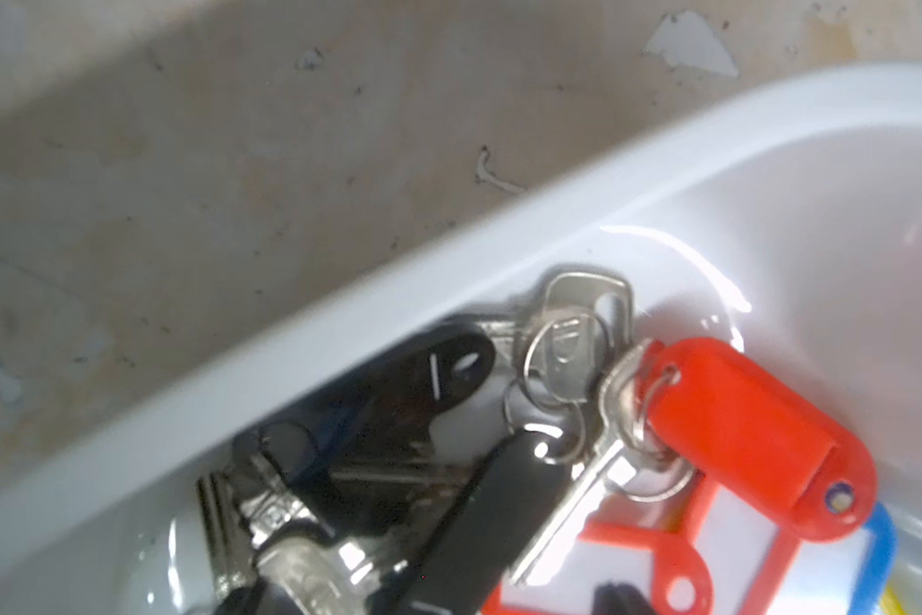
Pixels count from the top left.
Q1. open gripper how much for the red-tagged key located at <742, 426>?
[1] 0.05m [2] 0.22m [3] 0.10m [4] 0.02m
A1. [4] 0.02m

Q2. What's the depth of the red-tagged key located at <742, 426> in this frame?
[1] 0.06m [2] 0.12m
A2. [2] 0.12m

